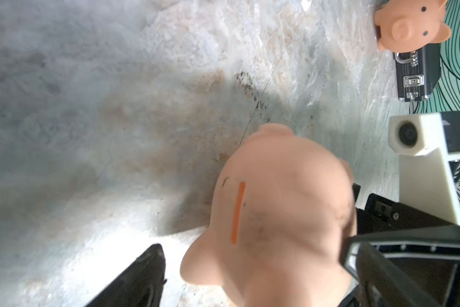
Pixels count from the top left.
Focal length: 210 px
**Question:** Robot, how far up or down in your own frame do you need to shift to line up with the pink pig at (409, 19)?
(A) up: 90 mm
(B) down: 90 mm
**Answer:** A

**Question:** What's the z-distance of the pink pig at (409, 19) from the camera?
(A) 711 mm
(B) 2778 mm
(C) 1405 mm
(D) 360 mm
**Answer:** D

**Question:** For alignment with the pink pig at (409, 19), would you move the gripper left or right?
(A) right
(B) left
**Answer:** A

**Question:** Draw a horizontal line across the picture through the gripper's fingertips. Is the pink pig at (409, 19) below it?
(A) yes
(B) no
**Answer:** B

